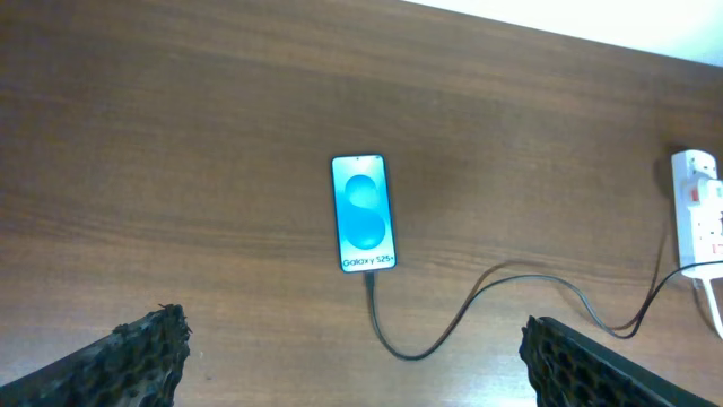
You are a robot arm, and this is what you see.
> Can you measure the surface at (244, 128) to the surface at (488, 234)?
[A] 0.38 m
[B] 0.16 m
[C] 0.24 m
[D] 0.10 m
[A]
> Guess how far the surface at (244, 128) is from the lens.
[A] 0.35 m
[B] 0.50 m
[B]
> depth from camera for the surface at (488, 234)
[A] 0.26 m
[B] 0.54 m
[B]
> Out of the surface at (543, 61) and the surface at (426, 254), which is closer in?
[A] the surface at (426, 254)
[B] the surface at (543, 61)
[A]
> Checking: how far is the surface at (612, 277) from my camera right now?
[A] 0.56 m
[B] 1.13 m
[A]
